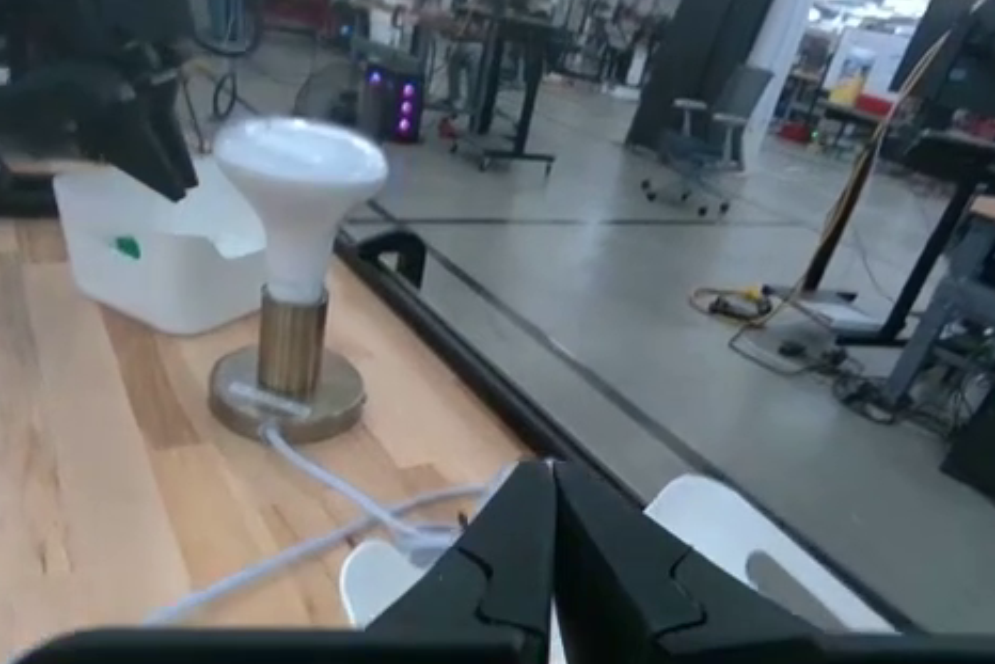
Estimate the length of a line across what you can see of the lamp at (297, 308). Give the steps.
Actual span ≈ 18.4 cm
Opposite edges: (295, 440), (301, 120)
Span in the image = √((301 - 295)² + (440 - 120)²) = 320 px
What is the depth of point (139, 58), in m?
0.45
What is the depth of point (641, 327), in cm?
299.1
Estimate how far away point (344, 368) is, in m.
0.48
